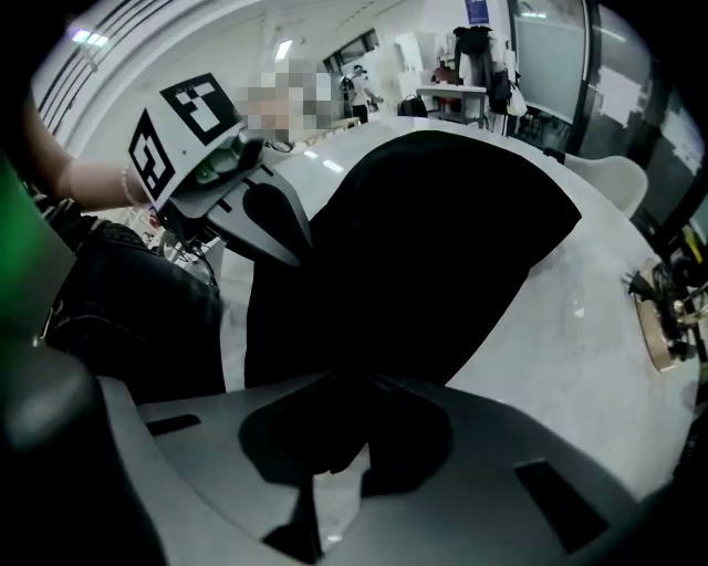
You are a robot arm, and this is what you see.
The photo places the point at (210,200) at a depth of 9.5 cm.
From where the picture was taken, the point at (241,198) is about 11.4 cm away.
The actual distance between the point at (210,200) and the point at (232,194) is close to 2.0 cm.
Judging by eye, the point at (233,232) is 11.4 cm from the camera.
Seen from the camera, the point at (248,239) lies at a depth of 12.2 cm.
The point at (232,194) appears at a camera distance of 11.0 cm.
